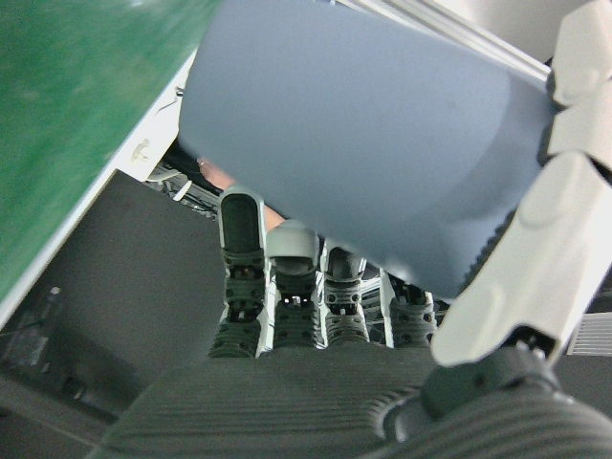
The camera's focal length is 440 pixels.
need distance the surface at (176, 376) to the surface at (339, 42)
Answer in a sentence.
Between the surface at (176, 376) and the surface at (339, 42), the distance is 8.0 cm.
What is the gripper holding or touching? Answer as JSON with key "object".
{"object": "smooth grey-blue rounded object, like a cup"}
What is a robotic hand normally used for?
grasping and moving things
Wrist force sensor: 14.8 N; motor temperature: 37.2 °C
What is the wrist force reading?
14.8 N
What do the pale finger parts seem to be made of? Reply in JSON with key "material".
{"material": "plastic"}
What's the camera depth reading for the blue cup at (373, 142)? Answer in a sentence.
The blue cup at (373, 142) has a depth from the camera of 9.8 cm.
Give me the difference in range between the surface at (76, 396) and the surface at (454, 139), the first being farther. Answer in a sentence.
Depth-wise, the surface at (76, 396) exceeds the surface at (454, 139) by 44.0 cm.
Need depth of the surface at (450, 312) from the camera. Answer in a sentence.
The distance from the camera to the surface at (450, 312) is 7.4 cm.
